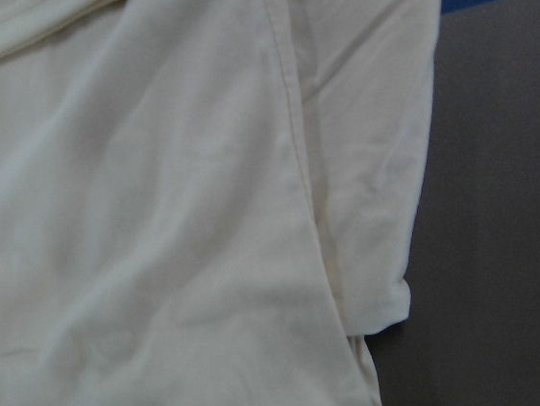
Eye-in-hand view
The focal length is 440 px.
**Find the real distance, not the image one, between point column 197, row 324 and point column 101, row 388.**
1.9 in

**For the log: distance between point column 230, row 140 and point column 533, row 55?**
4.4 in

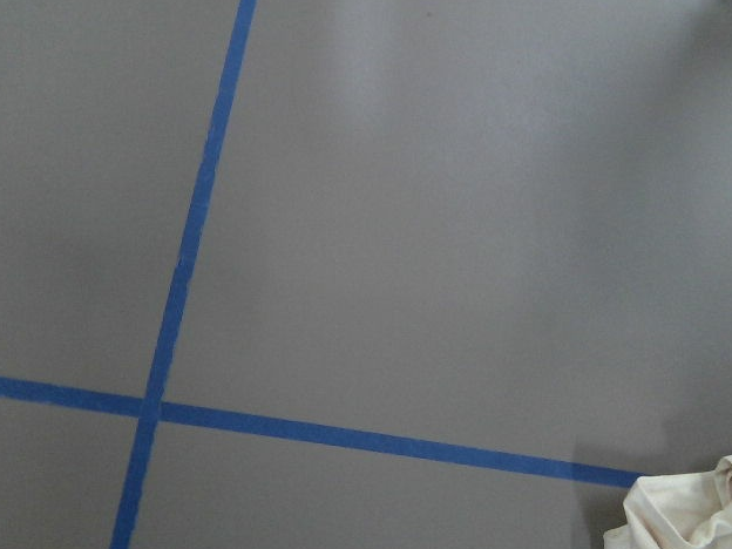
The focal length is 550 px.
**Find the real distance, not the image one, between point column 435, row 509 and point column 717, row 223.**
11.1 in

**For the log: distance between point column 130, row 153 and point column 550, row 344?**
10.8 in

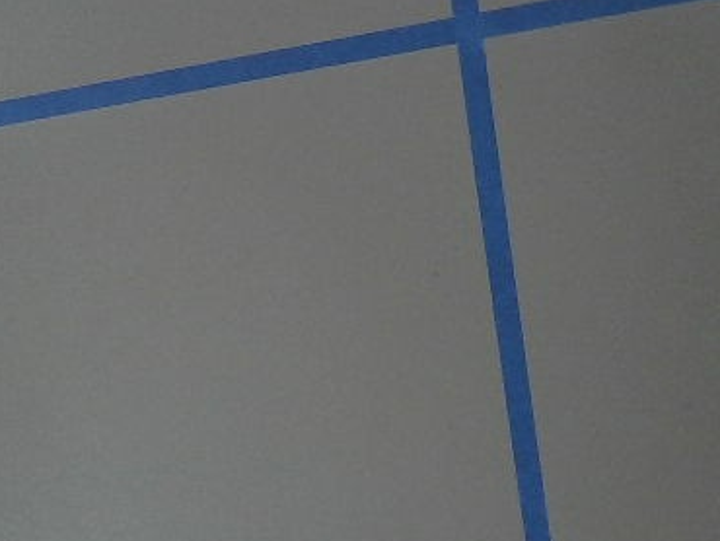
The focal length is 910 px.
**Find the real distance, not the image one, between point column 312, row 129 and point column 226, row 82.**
1.5 in

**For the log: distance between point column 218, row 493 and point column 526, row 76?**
8.1 in

